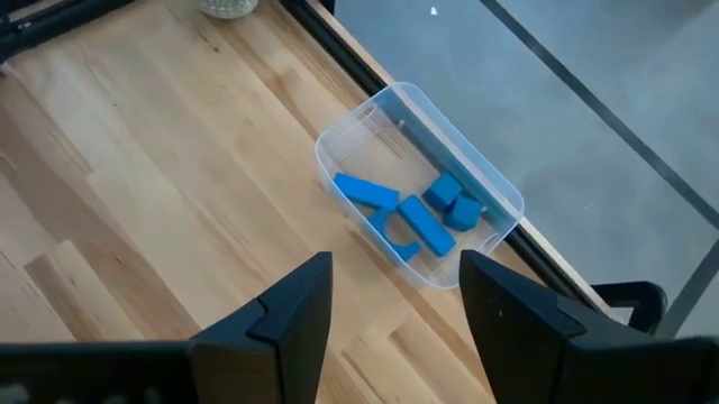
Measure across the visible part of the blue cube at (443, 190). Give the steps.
Actual size ≈ 4.2 cm
Edges: (431, 206), (454, 178)
Size in pixels = sqrt((454 - 431)^2 + (206 - 178)^2) = 36 px
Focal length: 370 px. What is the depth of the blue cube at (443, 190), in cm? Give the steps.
Distance from the camera = focal length * actual size / size in pixels = 370 * 4.2 / 36 = 43.2 cm
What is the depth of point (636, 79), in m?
1.925
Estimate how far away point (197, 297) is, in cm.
37.0
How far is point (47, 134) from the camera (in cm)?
39.4
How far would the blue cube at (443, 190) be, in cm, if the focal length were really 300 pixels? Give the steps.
Distance from the camera = focal length * actual size / size in pixels = 300 * 4.2 / 36 = 35.0 cm
